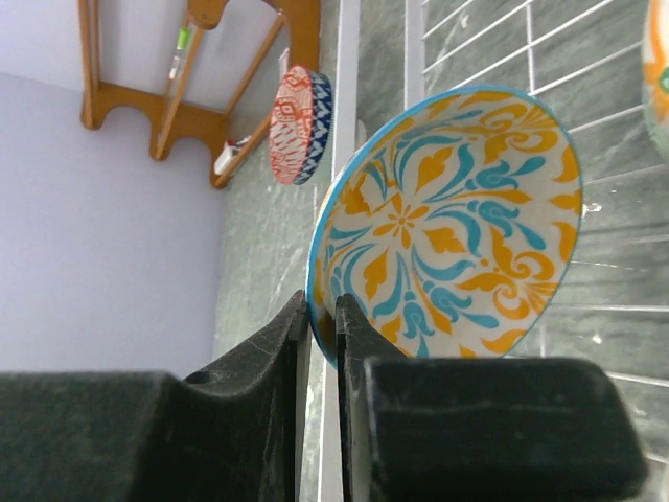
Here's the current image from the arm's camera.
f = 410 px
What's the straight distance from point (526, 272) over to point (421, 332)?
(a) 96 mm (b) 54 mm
b
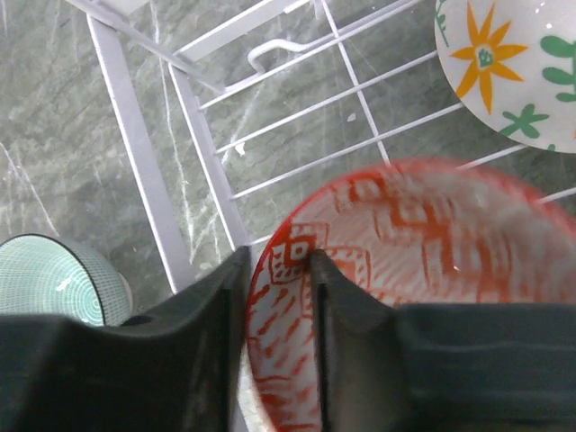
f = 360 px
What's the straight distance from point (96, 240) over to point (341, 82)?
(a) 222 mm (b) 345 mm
a
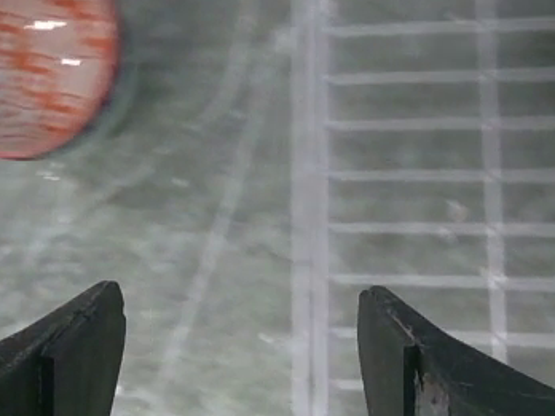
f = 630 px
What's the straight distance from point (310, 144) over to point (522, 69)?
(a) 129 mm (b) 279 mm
a
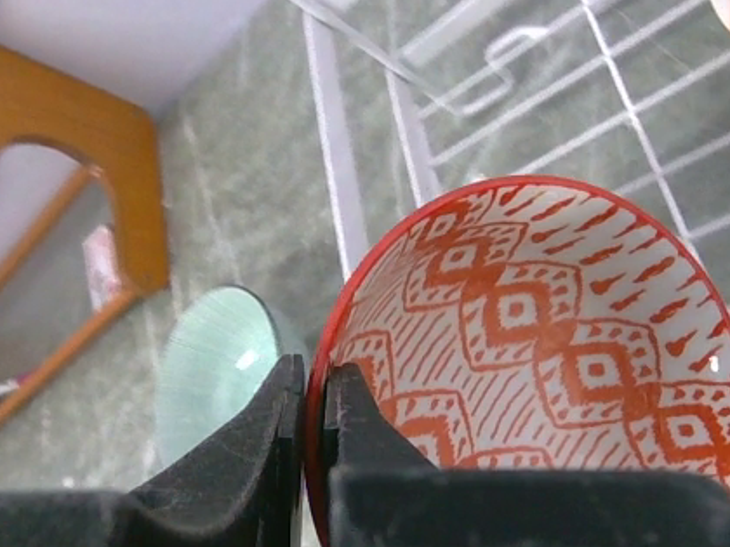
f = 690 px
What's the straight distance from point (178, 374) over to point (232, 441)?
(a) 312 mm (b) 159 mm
a
